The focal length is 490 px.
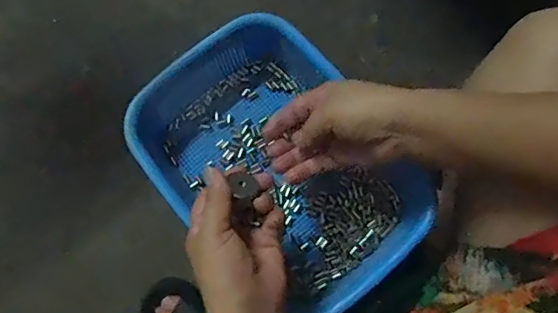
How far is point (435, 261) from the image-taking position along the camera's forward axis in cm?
49.2

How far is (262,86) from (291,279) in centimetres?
21.7

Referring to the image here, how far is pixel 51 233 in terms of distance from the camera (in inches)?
34.61

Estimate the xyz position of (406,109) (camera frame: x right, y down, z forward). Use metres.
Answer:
(0.100, -0.037, 0.383)

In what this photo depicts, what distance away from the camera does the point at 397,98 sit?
0.39 metres

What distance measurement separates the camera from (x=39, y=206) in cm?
87.9

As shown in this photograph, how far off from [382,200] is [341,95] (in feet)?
0.55

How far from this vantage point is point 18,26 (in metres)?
0.89

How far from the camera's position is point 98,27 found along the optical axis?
0.92 meters

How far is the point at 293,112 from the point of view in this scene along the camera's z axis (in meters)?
0.46

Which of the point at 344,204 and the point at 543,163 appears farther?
the point at 344,204

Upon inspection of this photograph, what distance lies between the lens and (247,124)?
1.807 feet

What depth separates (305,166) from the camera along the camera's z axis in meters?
0.45

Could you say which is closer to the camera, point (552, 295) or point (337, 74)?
point (552, 295)

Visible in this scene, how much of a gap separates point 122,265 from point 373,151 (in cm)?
65.7

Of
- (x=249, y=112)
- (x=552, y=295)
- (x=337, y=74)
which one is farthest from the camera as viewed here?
(x=249, y=112)

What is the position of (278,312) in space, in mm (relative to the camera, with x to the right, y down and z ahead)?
(0, 120, 373)

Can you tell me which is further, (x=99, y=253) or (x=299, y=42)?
(x=99, y=253)

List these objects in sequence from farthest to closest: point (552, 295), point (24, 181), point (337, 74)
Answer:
point (24, 181)
point (337, 74)
point (552, 295)

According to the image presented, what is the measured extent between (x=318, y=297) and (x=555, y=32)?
0.33 m

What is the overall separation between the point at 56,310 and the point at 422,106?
0.75m

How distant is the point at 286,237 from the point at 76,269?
0.54 metres

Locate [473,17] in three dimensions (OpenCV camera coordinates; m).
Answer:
(0.311, -0.221, 0.782)
